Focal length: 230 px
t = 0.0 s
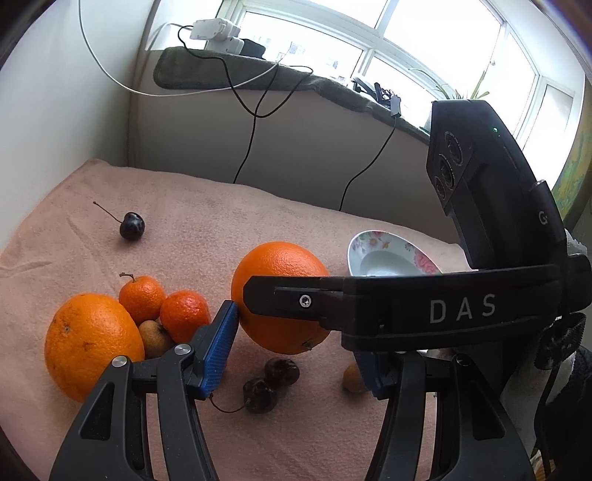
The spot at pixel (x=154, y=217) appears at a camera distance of 8.5 inches.
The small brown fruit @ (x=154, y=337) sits 4.7 inches from the camera.
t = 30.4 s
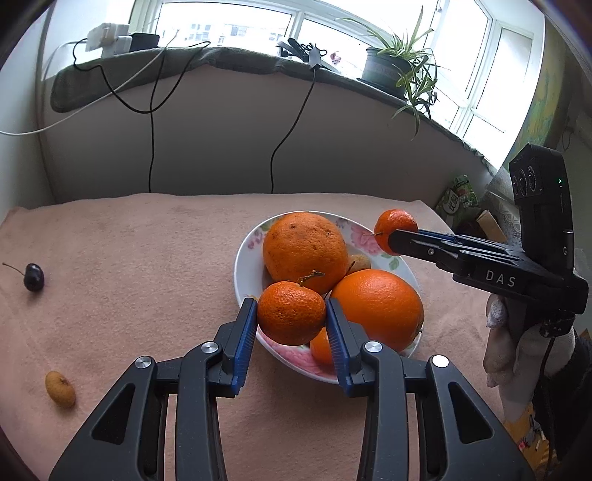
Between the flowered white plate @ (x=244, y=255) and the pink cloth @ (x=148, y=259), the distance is 3.8 inches.
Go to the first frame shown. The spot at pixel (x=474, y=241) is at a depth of 3.4 inches.
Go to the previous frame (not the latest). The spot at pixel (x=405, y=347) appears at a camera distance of 1.8 inches.
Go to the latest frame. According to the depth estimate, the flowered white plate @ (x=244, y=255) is 7.2 inches from the camera.
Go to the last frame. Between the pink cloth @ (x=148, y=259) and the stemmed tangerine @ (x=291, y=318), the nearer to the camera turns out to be the stemmed tangerine.
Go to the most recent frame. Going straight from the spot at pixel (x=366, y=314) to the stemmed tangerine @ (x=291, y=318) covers 2.4 inches.
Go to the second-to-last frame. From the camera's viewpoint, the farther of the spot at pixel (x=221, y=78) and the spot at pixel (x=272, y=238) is the spot at pixel (x=221, y=78).
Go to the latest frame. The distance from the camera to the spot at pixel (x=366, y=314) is 5.3 inches.
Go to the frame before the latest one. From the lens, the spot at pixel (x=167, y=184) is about 10.4 inches away.
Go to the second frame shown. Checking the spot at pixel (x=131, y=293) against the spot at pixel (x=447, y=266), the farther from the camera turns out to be the spot at pixel (x=131, y=293).
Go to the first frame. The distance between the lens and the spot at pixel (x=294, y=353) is 4.7 inches.
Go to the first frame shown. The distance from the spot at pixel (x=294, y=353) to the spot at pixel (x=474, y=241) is 4.5 inches.
